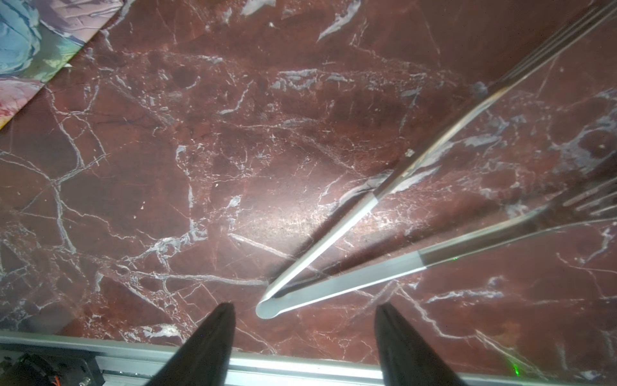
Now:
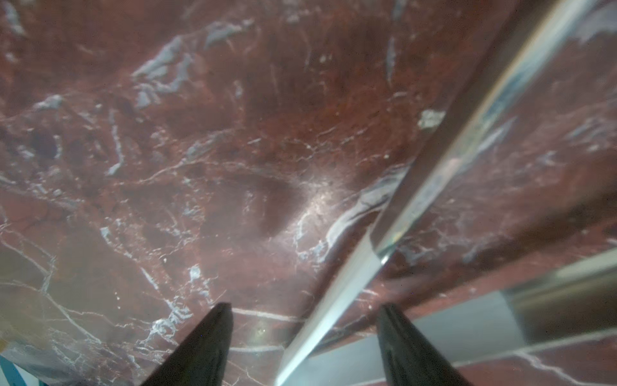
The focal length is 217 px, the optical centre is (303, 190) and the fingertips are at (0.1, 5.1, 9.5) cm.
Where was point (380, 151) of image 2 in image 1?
[385, 160]
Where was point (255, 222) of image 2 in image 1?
[302, 176]
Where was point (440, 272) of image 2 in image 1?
[391, 238]
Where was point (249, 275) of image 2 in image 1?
[276, 213]
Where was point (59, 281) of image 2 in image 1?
[88, 177]
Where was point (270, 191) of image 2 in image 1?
[320, 161]
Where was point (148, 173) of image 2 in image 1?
[249, 123]
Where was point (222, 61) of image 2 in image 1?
[330, 89]
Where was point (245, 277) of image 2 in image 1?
[272, 215]
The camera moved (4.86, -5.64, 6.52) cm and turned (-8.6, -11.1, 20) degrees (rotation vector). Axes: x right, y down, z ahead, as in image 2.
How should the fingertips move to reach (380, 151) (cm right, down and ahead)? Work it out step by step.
In image 1: (385, 160)
Lens distortion: small
With the camera's turn undone = (385, 160) rotated by (8.6, 11.1, -20) degrees = (418, 83)
Parallax in y = 83 - 151 = -68 px
Pixels from centre = 83 - 190 = -107 px
Depth = (focal length · move down - pixels from centre · move ahead) / parallax = (217 · (-5.64) - (-107) · 6.52) / (-68) = (-1223.88 - (-697.64)) / (-68) = -526.24 / (-68) = 7.7 cm
Right of the camera = (x - centre x) · depth / focal length = (380 - 303) · 7.7 / 217 = 2.7 cm
Down from the camera = (y - centre y) · depth / focal length = (151 - 190) · 7.7 / 217 = -1.4 cm
Offset = (right, down, depth) - fingertips = (2.7, -1.4, 7.7) - (0.1, 5.1, 9.5) = (2.6, -6.5, -1.8) cm
If I closed now, would that point be between the fingertips? no
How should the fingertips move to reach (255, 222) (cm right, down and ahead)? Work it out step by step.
In image 1: (302, 176)
Lens distortion: small
With the camera's turn undone = (302, 176) rotated by (8.6, 11.1, -20) degrees = (333, 137)
Parallax in y = 137 - 222 = -85 px
Pixels from centre = 137 - 190 = -53 px
Depth = (focal length · move down - pixels from centre · move ahead) / parallax = (217 · (-5.64) - (-53) · 6.52) / (-85) = (-1223.88 - (-345.56)) / (-85) = -878.32 / (-85) = 10.3 cm
Right of the camera = (x - centre x) · depth / focal length = (255 - 303) · 10.3 / 217 = -2.3 cm
Down from the camera = (y - centre y) · depth / focal length = (222 - 190) · 10.3 / 217 = 1.5 cm
Offset = (right, down, depth) - fingertips = (-2.3, 1.5, 10.3) - (0.1, 5.1, 9.5) = (-2.4, -3.6, 0.8) cm
If I closed now, would that point be between the fingertips? no
